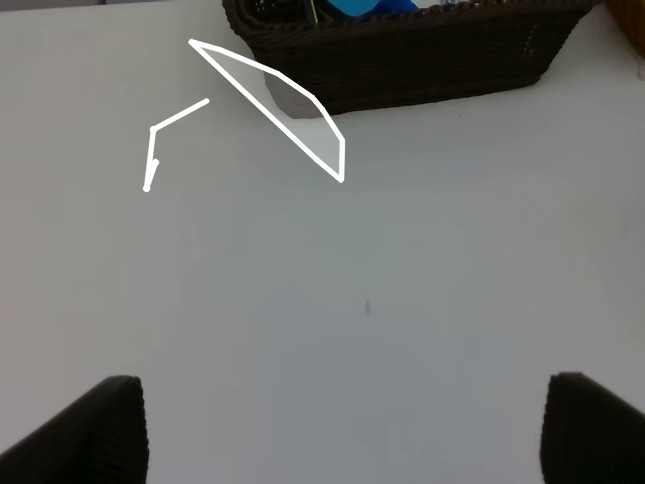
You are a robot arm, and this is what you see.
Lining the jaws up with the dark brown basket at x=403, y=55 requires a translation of 58 mm to the right and 24 mm up.
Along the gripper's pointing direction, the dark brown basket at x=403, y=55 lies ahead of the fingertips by 400 mm.
